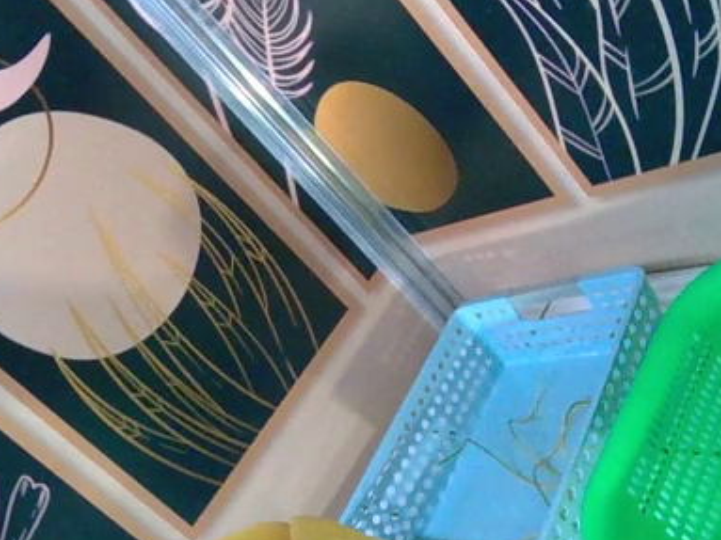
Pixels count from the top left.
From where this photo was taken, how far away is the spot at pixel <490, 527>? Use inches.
24.9in
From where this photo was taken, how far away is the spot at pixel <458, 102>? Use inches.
28.1in
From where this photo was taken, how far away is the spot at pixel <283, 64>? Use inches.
31.4in
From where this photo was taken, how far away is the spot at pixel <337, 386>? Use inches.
34.3in
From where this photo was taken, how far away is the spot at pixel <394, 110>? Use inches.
30.0in
